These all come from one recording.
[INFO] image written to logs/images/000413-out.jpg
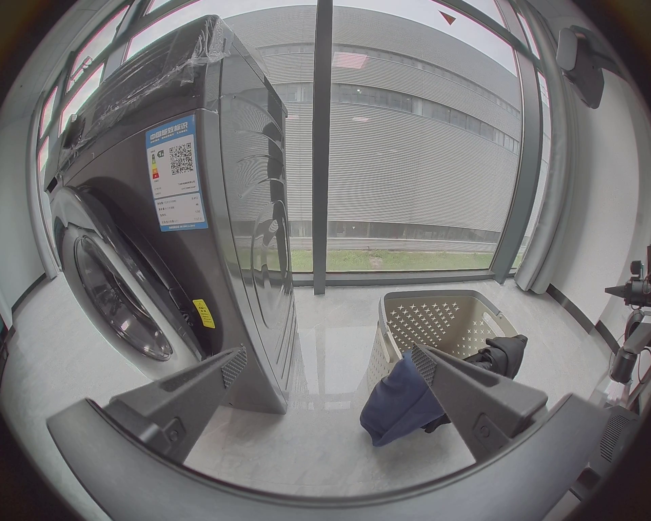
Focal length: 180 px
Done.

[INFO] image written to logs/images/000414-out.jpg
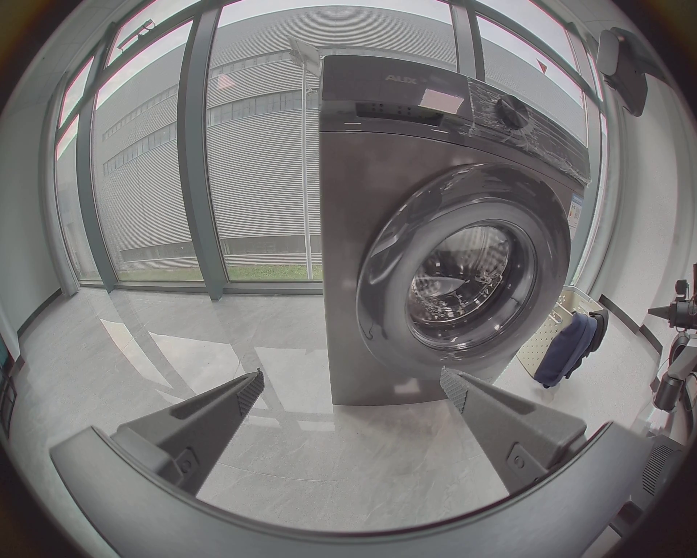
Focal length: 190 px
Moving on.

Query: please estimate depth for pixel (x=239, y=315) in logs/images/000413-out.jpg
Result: 0.216 meters
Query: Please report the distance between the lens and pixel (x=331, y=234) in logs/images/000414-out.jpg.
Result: 0.288 meters
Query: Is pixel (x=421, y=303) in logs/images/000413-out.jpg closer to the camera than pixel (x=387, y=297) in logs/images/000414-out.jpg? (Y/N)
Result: N
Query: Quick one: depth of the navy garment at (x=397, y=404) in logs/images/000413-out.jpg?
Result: 0.270 meters
